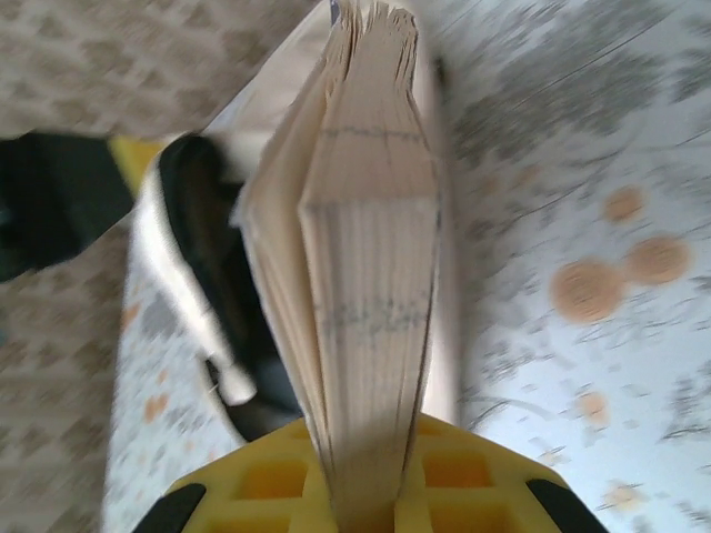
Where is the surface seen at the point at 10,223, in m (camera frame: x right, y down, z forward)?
(-0.154, -0.019, 0.190)

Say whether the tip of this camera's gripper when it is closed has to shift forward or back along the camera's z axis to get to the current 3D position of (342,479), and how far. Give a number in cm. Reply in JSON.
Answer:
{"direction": "back", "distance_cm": 3.4}

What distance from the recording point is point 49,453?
0.71 m

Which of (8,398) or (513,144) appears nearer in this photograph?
(513,144)

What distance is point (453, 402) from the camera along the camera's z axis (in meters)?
0.30

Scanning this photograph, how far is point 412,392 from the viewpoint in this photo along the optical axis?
57mm

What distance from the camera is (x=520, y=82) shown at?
323 millimetres

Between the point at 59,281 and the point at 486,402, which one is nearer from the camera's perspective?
the point at 486,402

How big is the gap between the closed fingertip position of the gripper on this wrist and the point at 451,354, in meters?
0.23

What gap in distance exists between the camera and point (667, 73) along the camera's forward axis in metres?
0.26

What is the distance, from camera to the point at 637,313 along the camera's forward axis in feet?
0.79

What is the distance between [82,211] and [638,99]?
322 millimetres

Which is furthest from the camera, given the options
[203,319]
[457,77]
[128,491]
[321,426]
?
[128,491]

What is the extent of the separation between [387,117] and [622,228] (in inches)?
9.62

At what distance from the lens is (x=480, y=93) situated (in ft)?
1.14

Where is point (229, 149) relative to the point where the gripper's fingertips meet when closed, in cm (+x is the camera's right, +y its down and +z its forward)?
(-7.3, -10.0, 14.5)

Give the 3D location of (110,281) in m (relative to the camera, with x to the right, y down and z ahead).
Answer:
(-0.508, 0.031, 0.881)

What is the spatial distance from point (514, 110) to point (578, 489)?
254 millimetres

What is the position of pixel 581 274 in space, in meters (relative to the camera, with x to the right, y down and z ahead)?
(0.137, 0.005, 0.265)

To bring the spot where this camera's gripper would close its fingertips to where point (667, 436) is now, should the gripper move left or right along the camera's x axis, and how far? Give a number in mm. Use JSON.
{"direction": "right", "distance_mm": 156}

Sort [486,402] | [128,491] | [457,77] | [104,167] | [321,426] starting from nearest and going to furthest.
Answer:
1. [321,426]
2. [104,167]
3. [486,402]
4. [457,77]
5. [128,491]

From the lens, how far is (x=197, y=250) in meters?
0.22

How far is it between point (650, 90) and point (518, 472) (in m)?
0.28

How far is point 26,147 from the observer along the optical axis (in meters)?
0.20

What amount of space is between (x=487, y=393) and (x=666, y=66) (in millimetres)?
230

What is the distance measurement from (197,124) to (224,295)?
2.008 feet

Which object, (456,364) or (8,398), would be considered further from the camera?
(8,398)
